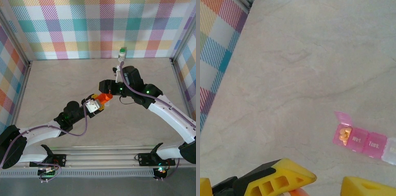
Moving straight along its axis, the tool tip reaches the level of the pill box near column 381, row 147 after 19.6 cm.
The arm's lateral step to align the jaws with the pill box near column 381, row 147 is 17.3 cm to the right.
